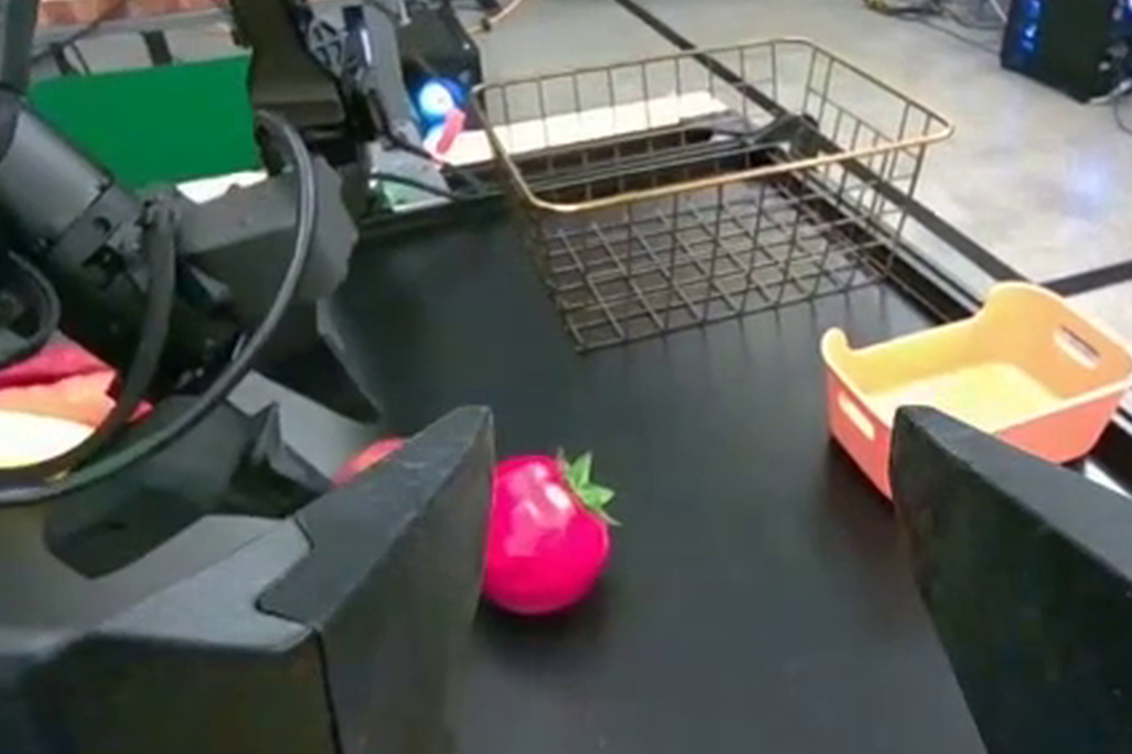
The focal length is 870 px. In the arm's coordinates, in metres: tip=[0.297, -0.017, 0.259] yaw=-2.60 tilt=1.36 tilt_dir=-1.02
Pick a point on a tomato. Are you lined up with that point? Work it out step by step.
Tomato: pixel (550, 536)
Where the gripper would land if lowered straight down: below the image
Offset right in the image ≈ -0.056 m
Offset up in the image ≈ 0.177 m
Image right, in the arm's axes = (cos(yaw), sin(yaw)) = (cos(-2.60), sin(-2.60)) = (-0.857, -0.516)
Image up, in the arm's axes = (-sin(yaw), cos(yaw)) = (0.516, -0.857)
Move = offset right * image right + offset up * image up = -0.056 * (-0.857, -0.516) + 0.177 * (0.516, -0.857) = (0.139, -0.123) m
Goal = tip + move = (0.297, -0.017) + (0.139, -0.123) = (0.436, -0.140) m
Length of the move = sqrt(0.139^2 + (-0.123)^2) = 0.186 m
Lined up (within 0.02 m)? 0.186 >= 0.02, so no
